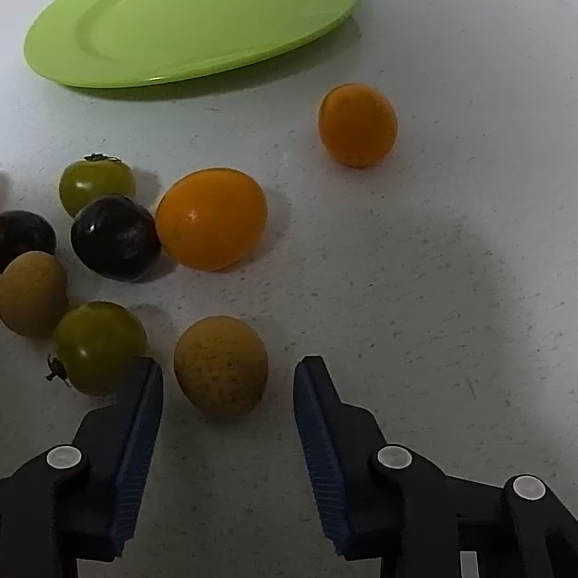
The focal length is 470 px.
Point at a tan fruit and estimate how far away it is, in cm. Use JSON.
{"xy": [221, 365], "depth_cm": 11.5}
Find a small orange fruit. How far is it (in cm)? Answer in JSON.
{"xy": [357, 124], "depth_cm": 16.2}
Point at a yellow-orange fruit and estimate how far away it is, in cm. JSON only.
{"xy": [212, 218], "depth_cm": 14.1}
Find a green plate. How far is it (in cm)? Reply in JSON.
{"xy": [71, 44], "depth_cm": 26.2}
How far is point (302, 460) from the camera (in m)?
0.118
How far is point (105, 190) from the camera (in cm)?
16.4
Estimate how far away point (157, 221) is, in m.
0.150
